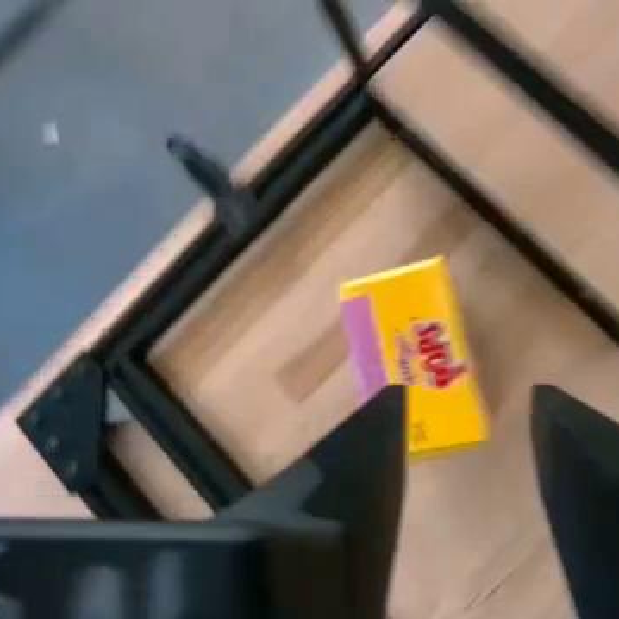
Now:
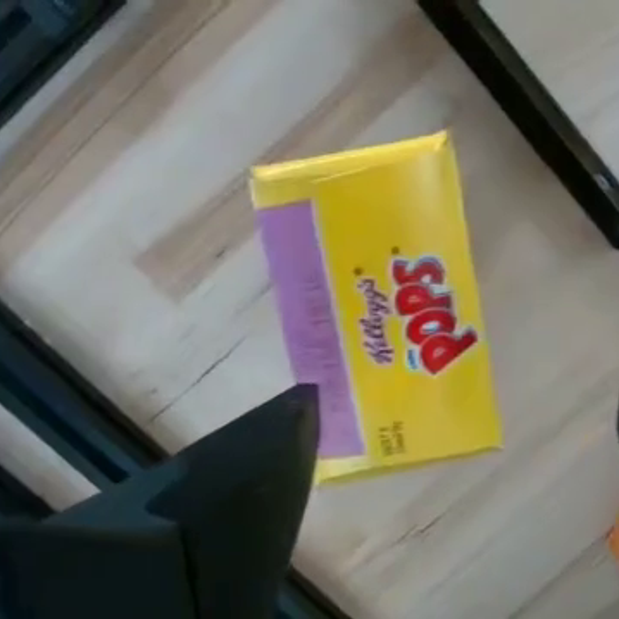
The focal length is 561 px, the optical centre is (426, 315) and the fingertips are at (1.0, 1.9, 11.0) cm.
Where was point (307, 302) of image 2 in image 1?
[368, 351]
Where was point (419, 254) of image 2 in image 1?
[429, 320]
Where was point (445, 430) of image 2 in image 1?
[450, 427]
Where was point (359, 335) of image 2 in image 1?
[396, 368]
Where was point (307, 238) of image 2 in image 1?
[369, 318]
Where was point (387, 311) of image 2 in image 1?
[412, 353]
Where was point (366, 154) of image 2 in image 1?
[400, 273]
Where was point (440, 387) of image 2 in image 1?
[445, 398]
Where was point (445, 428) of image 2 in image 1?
[450, 426]
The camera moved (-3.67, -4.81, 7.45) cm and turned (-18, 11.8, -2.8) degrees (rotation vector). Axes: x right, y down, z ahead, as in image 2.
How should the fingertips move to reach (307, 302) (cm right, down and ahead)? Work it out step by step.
Same point in image 1: (368, 351)
Lens distortion: small
With the camera's turn undone = (368, 351) rotated by (18, -11.8, 2.8) degrees = (245, 162)
Disparity in y = 162 - 302 = -140 px
Pixels from centre = 162 - 315 = -153 px
Depth = (focal length * move down - pixels from centre * move ahead) / disparity = (561 * (-4.81) - (-153) * 7.45) / (-140) = (-2698.41 - (-1139.85)) / (-140) = -1558.56 / (-140) = 11.1 cm
Right of the camera = (x - centre x) * depth / focal length = (307 - 426) * 11.1 / 561 = -2.4 cm
Down from the camera = (y - centre y) * depth / focal length = (302 - 315) * 11.1 / 561 = -0.3 cm
From the fingertips = (right, down, depth) - fingertips = (-2.4, -0.3, 11.1) - (1.0, 1.9, 11.0) = (-3.4, -2.2, 0.1) cm
Would closing now pinch that exact spot? no
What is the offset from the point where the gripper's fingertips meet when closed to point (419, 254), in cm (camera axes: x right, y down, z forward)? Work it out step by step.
Same point in image 1: (429, 320)
Lens distortion: small
With the camera's turn undone = (429, 320) rotated by (18, -11.8, 2.8) degrees = (313, 133)
Disparity in y = 133 - 254 = -121 px
Pixels from centre = 133 - 315 = -182 px
Depth = (focal length * move down - pixels from centre * move ahead) / disparity = (561 * (-4.81) - (-182) * 7.45) / (-121) = (-2698.41 - (-1355.9)) / (-121) = -1342.51 / (-121) = 11.1 cm
Right of the camera = (x - centre x) * depth / focal length = (419 - 426) * 11.1 / 561 = -0.1 cm
Down from the camera = (y - centre y) * depth / focal length = (254 - 315) * 11.1 / 561 = -1.2 cm
From the fingertips = (right, down, depth) - fingertips = (-0.1, -1.2, 11.1) - (1.0, 1.9, 11.0) = (-1.1, -3.1, 0.1) cm
Would closing now pinch that exact spot? no
